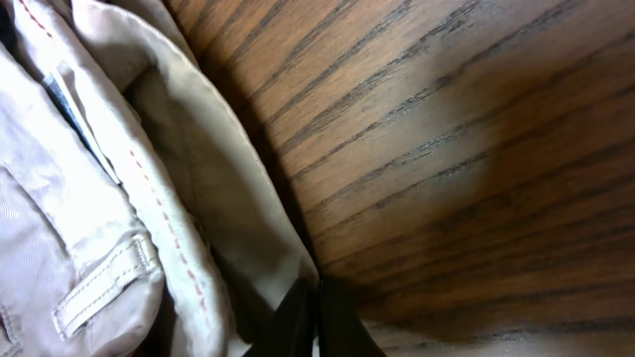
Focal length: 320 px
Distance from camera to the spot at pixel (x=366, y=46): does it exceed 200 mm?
No.
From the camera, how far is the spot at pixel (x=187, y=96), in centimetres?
10.2 cm.
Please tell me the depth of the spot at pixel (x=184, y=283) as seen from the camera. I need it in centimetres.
11.7 cm.
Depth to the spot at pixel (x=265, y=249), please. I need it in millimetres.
103 mm.
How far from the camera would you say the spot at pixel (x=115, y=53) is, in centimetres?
11.3 cm.
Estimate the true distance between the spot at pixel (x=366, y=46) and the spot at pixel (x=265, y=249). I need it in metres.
0.067 m.
